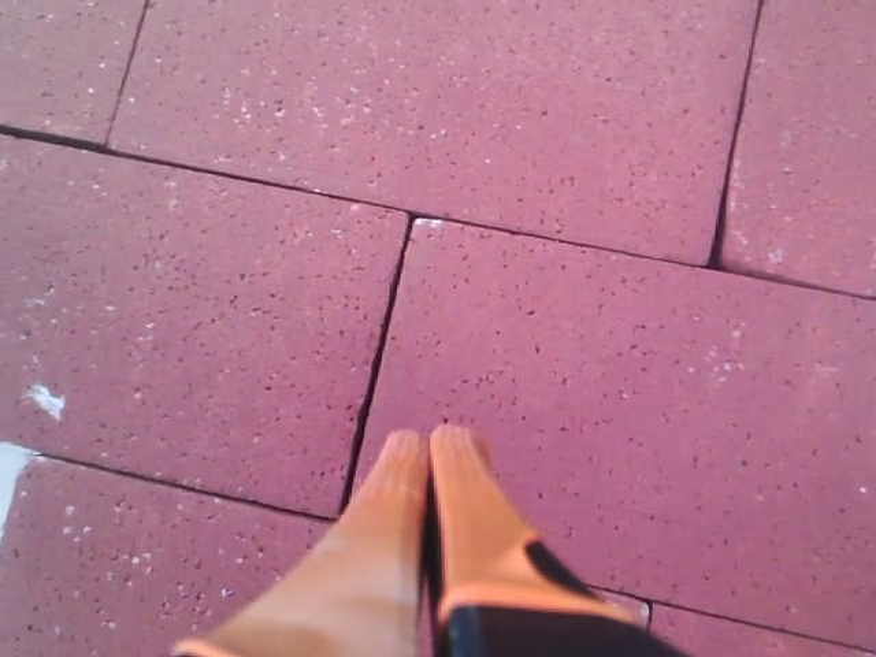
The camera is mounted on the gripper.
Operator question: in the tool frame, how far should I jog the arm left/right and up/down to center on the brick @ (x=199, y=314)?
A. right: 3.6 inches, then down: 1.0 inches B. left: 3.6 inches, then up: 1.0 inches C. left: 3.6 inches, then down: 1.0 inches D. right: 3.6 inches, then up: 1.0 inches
C.
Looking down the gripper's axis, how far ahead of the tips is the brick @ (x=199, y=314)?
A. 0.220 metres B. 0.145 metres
B.
